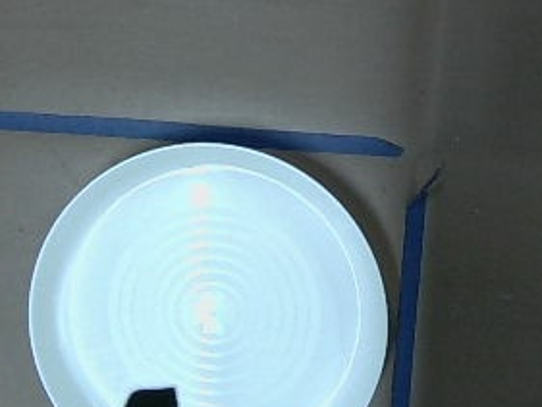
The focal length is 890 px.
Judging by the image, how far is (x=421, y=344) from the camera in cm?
46.6

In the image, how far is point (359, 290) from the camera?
45.4cm

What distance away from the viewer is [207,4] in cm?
44.9

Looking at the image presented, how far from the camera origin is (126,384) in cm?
48.8

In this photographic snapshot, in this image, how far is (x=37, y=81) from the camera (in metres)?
0.470

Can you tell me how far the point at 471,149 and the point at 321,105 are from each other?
0.080 metres

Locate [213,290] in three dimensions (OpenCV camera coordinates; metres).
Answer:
(-0.029, 0.044, 0.472)

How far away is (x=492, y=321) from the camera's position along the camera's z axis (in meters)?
0.458

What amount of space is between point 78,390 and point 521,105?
0.894ft

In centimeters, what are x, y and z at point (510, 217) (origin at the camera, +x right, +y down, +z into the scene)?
(12.1, 0.7, 44.7)

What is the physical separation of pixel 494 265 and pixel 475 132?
0.069 m

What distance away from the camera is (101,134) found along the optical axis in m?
0.470

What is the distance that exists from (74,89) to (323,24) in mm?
133

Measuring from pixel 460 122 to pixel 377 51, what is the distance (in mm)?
55

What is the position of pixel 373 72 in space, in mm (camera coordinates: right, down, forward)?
(51, -66, 443)

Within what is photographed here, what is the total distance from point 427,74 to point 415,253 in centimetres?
9.2

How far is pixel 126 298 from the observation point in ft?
1.572

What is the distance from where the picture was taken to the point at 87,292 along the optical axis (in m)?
0.481
